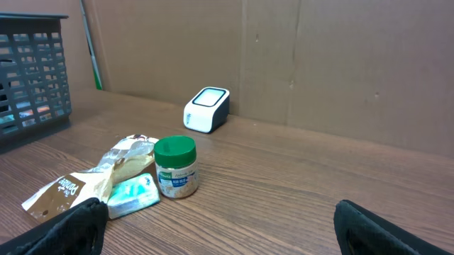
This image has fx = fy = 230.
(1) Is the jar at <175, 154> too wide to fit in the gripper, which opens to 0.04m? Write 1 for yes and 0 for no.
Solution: 1
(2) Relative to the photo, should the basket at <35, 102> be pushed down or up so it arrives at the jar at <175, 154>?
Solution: down
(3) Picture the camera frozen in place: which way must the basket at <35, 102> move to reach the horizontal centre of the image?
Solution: right
